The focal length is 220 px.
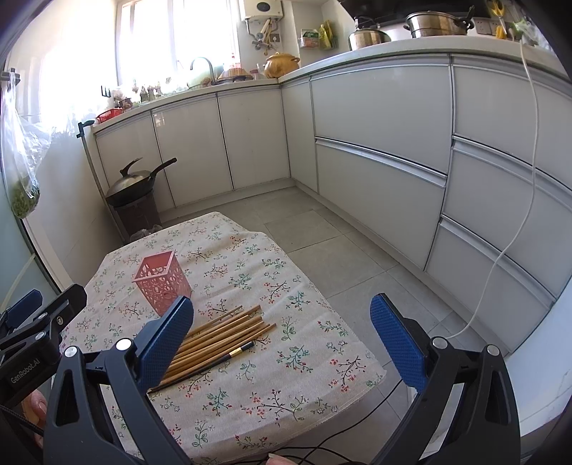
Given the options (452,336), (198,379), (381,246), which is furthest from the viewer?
(381,246)

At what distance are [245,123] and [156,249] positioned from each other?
3.303 ft

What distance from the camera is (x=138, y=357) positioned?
0.197ft

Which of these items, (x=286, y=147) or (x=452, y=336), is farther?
(x=286, y=147)

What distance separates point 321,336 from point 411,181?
0.54m

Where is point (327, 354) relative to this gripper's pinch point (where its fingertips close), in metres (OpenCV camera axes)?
(0.065, 0.137, 0.157)

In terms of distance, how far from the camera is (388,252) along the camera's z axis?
0.84 metres

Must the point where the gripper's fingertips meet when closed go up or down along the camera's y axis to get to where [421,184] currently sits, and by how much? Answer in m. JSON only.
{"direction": "up", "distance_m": 0.189}

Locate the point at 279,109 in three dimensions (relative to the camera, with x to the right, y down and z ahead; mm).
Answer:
(-20, -818, 1261)

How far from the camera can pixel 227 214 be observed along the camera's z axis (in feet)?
4.40

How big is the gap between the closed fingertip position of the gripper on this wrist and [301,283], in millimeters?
299

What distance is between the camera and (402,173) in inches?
23.67

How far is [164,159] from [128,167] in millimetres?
270

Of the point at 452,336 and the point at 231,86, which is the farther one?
the point at 231,86

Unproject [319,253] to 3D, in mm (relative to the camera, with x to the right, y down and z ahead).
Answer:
(156, 71, 929)

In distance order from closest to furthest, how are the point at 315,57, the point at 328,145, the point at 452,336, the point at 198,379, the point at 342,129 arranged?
the point at 198,379 < the point at 452,336 < the point at 342,129 < the point at 328,145 < the point at 315,57

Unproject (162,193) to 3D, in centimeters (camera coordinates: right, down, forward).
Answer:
(-77.0, -27.7, 124.9)

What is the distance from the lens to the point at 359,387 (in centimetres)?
23.3

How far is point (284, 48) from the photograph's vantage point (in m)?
1.42

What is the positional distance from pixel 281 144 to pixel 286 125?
13.6 cm

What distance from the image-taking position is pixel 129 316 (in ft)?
1.22

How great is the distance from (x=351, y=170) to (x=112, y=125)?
1.36 m

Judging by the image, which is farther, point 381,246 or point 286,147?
point 286,147

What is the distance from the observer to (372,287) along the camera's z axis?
723 mm

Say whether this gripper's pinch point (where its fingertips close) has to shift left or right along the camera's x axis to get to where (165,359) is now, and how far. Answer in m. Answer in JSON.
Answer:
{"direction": "left", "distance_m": 0.051}

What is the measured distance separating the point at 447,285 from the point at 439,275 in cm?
4.3

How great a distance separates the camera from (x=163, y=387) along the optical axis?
0.24 meters
